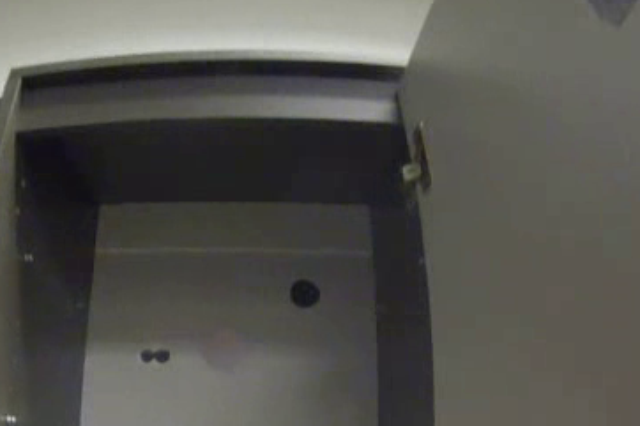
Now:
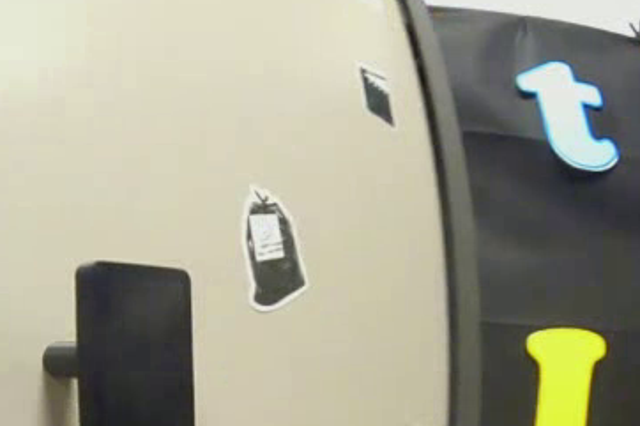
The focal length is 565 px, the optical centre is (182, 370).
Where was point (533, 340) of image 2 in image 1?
out of view
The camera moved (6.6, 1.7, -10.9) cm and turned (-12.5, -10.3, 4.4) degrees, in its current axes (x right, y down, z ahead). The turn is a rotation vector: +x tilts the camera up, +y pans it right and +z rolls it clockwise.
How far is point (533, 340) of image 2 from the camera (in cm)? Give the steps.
Match in image 1: out of view, so can't triangulate
Depth by eye ≈ 80.8 cm
